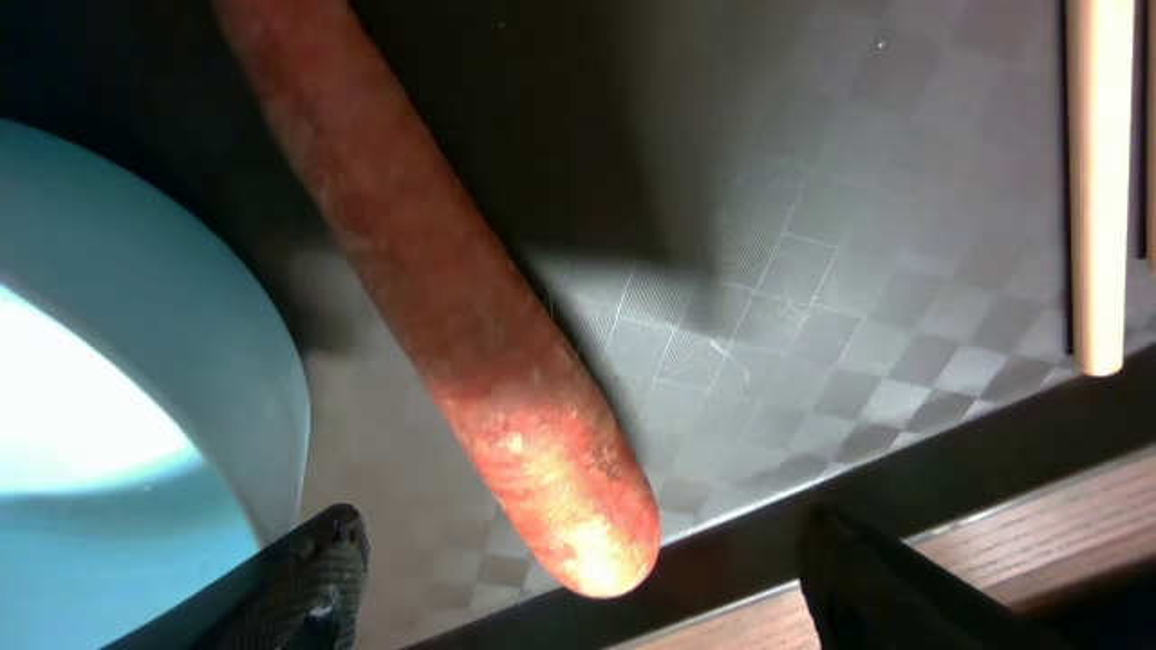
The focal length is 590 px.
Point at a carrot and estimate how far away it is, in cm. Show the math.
Position in the image: (515, 394)
Endpoints: (386, 318), (500, 245)
Apparent size = sqrt((500 - 386)^2 + (318 - 245)^2) = 135 px
Actual size: about 2.1 cm
Distance from the camera = focal length * actual size / apparent size = 590 * 2.1 / 135 = 9.2 cm
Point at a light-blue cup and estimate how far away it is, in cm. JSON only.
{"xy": [158, 436], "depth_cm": 12.7}
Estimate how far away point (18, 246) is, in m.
0.065
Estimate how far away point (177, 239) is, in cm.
9.1
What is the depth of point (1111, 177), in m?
0.103
